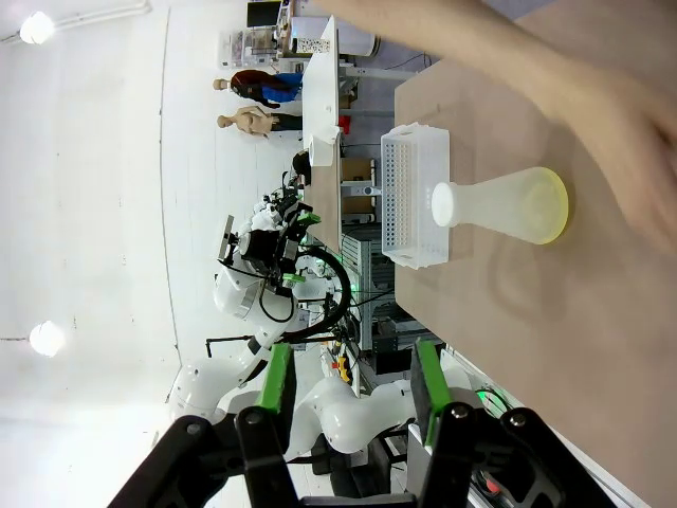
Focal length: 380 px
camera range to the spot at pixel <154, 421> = 3.23 m
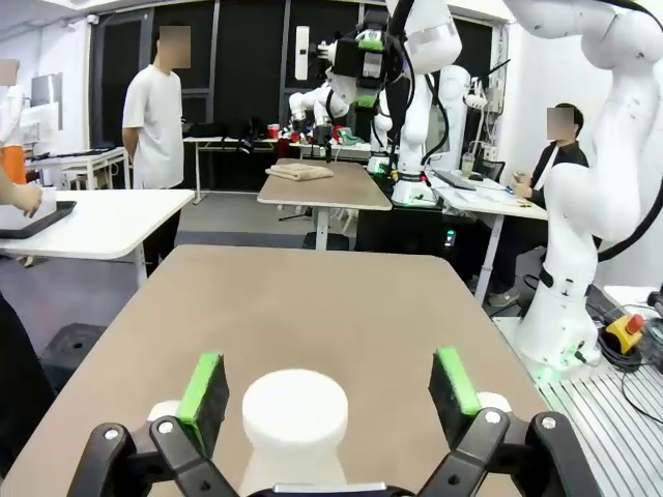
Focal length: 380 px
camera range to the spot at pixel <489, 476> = 0.30 m
